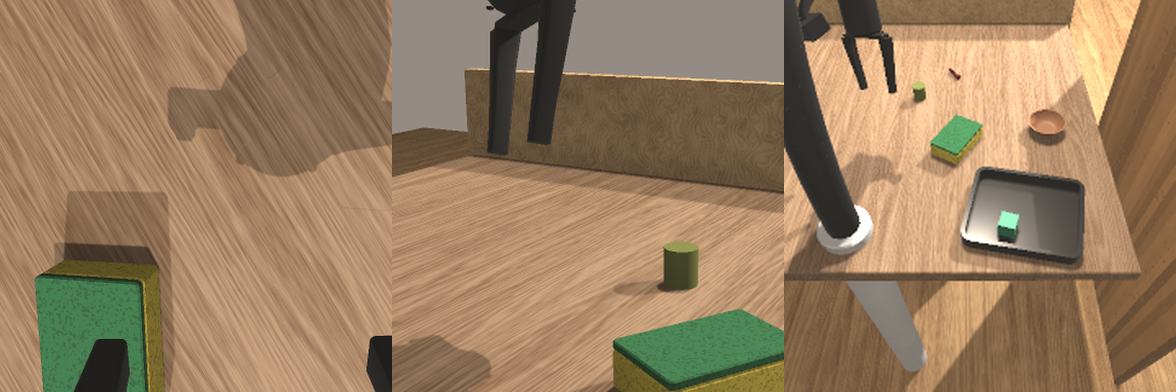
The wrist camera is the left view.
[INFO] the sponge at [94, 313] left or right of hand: left
